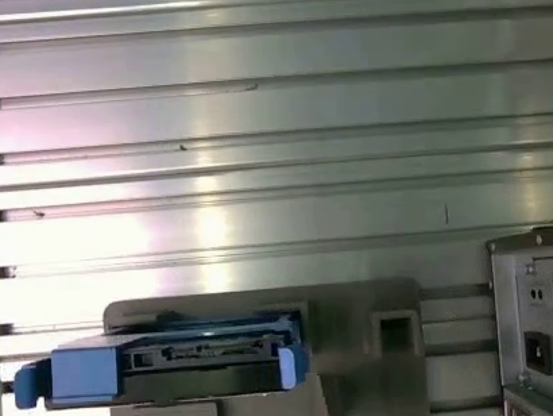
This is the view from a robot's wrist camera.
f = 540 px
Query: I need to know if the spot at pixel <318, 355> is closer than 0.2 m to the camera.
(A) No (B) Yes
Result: A
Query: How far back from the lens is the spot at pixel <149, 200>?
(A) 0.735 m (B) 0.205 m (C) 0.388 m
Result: C
